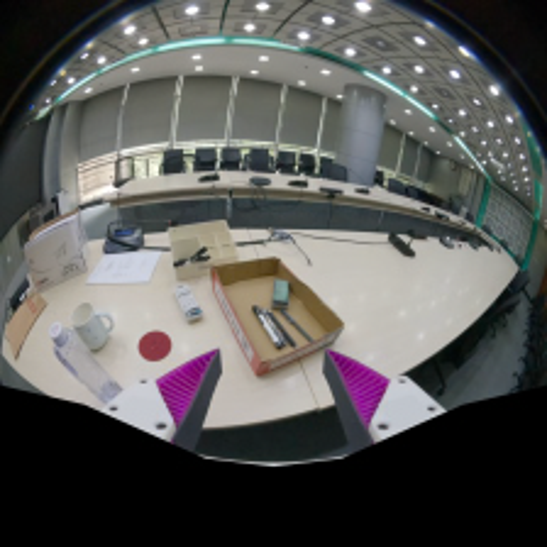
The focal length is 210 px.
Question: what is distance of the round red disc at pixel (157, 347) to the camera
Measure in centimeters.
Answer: 42.8 cm

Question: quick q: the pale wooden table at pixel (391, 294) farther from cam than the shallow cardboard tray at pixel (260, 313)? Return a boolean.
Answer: True

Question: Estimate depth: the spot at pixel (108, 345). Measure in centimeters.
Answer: 38.8 cm

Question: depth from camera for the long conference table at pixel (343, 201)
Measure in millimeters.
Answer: 2158 mm

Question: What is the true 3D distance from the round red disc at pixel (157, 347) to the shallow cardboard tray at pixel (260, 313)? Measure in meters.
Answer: 0.278 m

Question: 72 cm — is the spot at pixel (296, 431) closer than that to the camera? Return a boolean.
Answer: False

